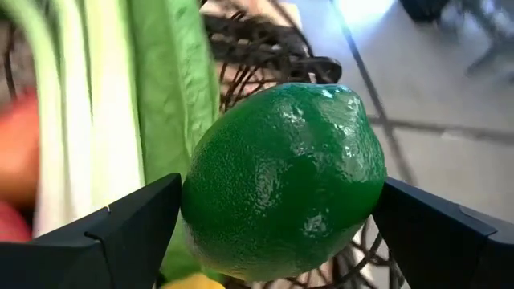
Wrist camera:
Operator: If someone wrongly assumed the fruit @ column 284, row 181 and the red tomato @ column 14, row 236 were equally far from the camera, would they overestimate or underestimate how big the fruit @ column 284, row 181 is compared with the red tomato @ column 14, row 236?
Robot: overestimate
Operator: Is the x-value of the red tomato @ column 14, row 236 larger than that of the fruit @ column 284, row 181 in the image?
Robot: no
Operator: Should the camera pan left to bring the red tomato @ column 14, row 236 to the centre of the shot?
Robot: yes
Operator: If pixels are streamed from the bottom row upward, does the fruit @ column 284, row 181 arrive before the red tomato @ column 14, row 236?
Robot: no
